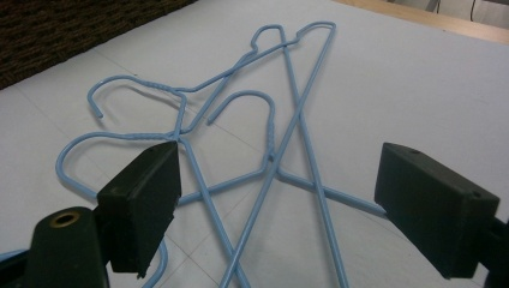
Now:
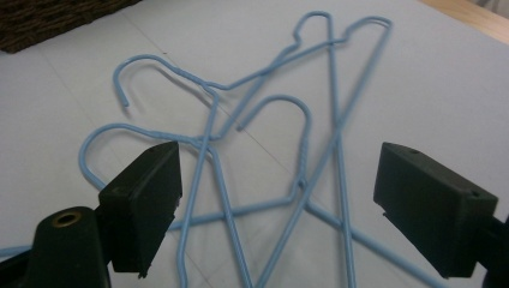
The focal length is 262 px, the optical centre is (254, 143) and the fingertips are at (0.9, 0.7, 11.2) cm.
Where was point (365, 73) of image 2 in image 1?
[318, 64]
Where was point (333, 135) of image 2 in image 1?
[295, 114]
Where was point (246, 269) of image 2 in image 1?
[228, 240]
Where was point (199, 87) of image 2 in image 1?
[169, 94]
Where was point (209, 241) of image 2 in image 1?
[189, 221]
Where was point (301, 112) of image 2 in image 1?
[265, 101]
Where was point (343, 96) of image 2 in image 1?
[301, 85]
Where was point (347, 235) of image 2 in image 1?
[320, 195]
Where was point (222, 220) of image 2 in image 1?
[200, 199]
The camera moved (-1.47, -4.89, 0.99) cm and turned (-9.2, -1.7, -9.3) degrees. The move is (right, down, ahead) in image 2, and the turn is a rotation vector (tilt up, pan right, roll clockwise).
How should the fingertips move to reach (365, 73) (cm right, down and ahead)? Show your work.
In image 1: (318, 64)
Lens distortion: small
Corrected for the turn = (318, 64) rotated by (9.2, 1.7, 9.3) degrees = (347, 28)
Disparity in y = 28 − 73 = -45 px
Pixels from centre = 28 − 143 = -115 px
Depth = (focal length × move down − pixels from centre × move ahead) / disparity = (262 × (-4.89) − (-115) × 0.99) / (-45) = (-1281.18 − (-113.85)) / (-45) = -1167.33 / (-45) = 25.9 cm
Right of the camera = (x − centre x) × depth / focal length = (365 − 254) × 25.9 / 262 = 11.0 cm
Down from the camera = (y − centre y) × depth / focal length = (73 − 143) × 25.9 / 262 = -6.9 cm
Offset = (right, down, depth) − fingertips = (11.0, -6.9, 25.9) − (0.9, 0.7, 11.2) = (10.1, -7.6, 14.7) cm
Would the fingertips close on that exact spot? no
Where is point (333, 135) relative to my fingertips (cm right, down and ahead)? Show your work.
In image 1: (295, 114)
Lens distortion: small
Corrected for the turn = (295, 114) rotated by (9.2, 1.7, 9.3) degrees = (312, 78)
Disparity in y = 78 − 135 = -57 px
Pixels from centre = 78 − 143 = -65 px
Depth = (focal length × move down − pixels from centre × move ahead) / disparity = (262 × (-4.89) − (-65) × 0.99) / (-57) = (-1281.18 − (-64.35)) / (-57) = -1216.83 / (-57) = 21.3 cm
Right of the camera = (x − centre x) × depth / focal length = (333 − 254) × 21.3 / 262 = 6.4 cm
Down from the camera = (y − centre y) × depth / focal length = (135 − 143) × 21.3 / 262 = -0.7 cm
Offset = (right, down, depth) − fingertips = (6.4, -0.7, 21.3) − (0.9, 0.7, 11.2) = (5.5, -1.4, 10.1) cm
Would the fingertips close on that exact spot? no
